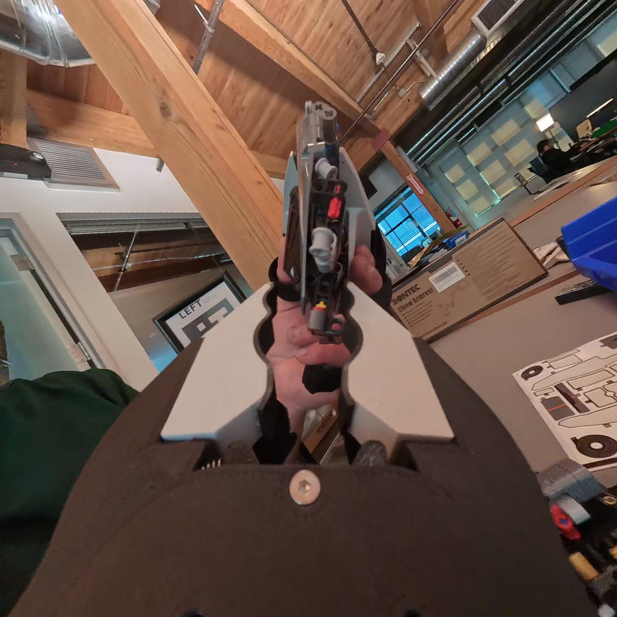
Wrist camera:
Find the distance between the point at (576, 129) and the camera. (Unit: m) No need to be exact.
4.71 meters
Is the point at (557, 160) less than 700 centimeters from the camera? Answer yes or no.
yes
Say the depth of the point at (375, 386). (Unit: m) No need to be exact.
0.07 meters
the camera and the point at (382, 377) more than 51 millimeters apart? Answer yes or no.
yes
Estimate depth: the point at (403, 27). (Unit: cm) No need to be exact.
333 centimeters
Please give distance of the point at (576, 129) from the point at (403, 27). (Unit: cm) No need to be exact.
392 centimeters
